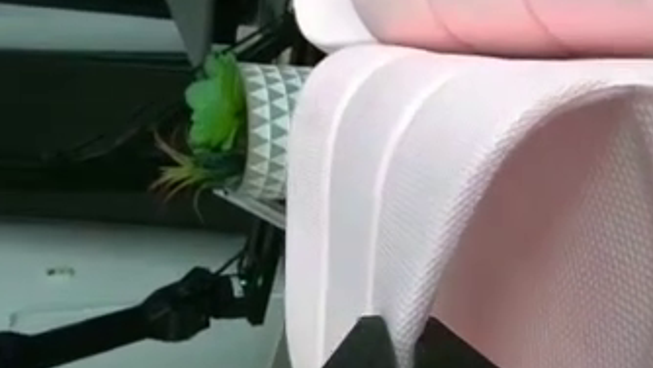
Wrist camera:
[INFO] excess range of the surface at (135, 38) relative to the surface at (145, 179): 2.94 m
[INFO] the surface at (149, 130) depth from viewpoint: 0.68 m
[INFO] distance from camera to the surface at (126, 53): 3.59 m
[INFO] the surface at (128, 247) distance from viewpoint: 3.38 m
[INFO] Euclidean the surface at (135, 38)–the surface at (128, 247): 1.17 m
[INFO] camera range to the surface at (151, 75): 3.58 m
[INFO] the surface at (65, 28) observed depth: 3.55 m
